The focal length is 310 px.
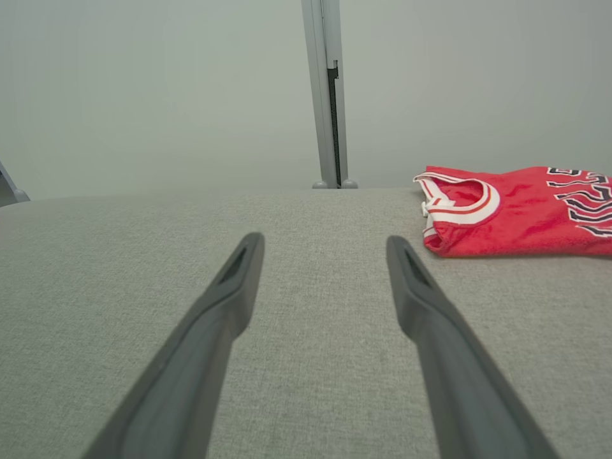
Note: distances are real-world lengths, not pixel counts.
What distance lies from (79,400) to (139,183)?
0.756m

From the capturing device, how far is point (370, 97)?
0.613 m

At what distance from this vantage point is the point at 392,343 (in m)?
0.211

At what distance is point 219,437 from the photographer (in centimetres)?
18.1

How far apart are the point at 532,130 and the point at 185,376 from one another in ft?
2.400

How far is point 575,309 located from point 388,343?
145 millimetres

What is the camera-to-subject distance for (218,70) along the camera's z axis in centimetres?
64.6

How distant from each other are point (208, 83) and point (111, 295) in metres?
0.527

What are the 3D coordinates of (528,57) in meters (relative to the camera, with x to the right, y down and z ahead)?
(0.395, -0.308, 0.511)

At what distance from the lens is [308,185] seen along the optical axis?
0.749m

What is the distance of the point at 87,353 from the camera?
0.240 metres

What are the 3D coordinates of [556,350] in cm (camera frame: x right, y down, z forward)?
(16.7, 8.1, 19.1)

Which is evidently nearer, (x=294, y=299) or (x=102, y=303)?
(x=294, y=299)

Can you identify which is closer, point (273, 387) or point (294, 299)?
point (273, 387)

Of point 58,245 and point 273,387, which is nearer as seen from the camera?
point 273,387

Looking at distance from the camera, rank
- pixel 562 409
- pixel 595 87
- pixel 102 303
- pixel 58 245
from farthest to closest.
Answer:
pixel 595 87, pixel 58 245, pixel 102 303, pixel 562 409

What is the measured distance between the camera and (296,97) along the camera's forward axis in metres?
0.641

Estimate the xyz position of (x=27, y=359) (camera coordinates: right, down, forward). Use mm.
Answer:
(-215, 100, 245)

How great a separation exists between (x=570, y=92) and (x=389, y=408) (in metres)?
0.662

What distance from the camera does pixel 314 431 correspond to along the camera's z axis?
6.94 inches

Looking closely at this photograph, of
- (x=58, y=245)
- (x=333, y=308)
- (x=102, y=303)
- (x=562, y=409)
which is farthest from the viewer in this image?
(x=58, y=245)

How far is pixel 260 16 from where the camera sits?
57.4 centimetres

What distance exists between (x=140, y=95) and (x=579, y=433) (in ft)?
2.866
